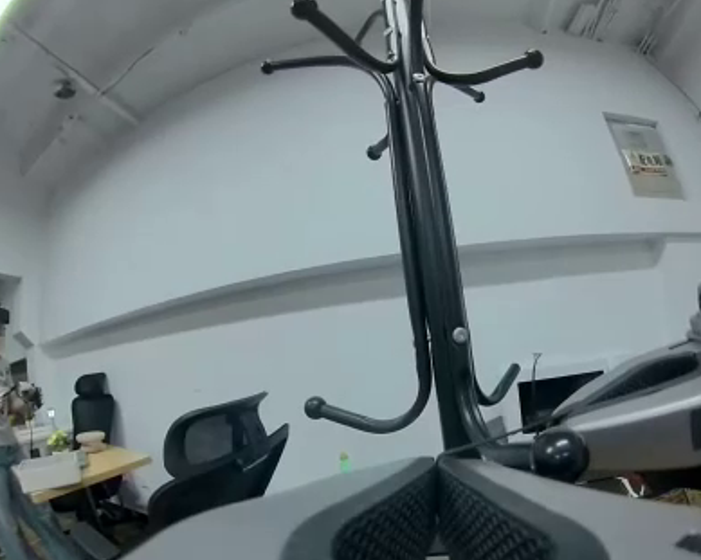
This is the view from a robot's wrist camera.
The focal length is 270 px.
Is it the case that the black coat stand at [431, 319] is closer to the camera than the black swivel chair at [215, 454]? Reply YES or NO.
YES
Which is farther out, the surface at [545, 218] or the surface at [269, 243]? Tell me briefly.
Probably the surface at [269, 243].
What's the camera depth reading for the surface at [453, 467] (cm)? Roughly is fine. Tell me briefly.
Maybe 8 centimetres.
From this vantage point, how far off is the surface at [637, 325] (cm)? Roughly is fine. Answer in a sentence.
That's 83 centimetres.
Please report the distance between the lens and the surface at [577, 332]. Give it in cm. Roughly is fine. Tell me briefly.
93 centimetres, roughly.
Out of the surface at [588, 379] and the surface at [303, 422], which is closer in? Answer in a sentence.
I'd say the surface at [588, 379].
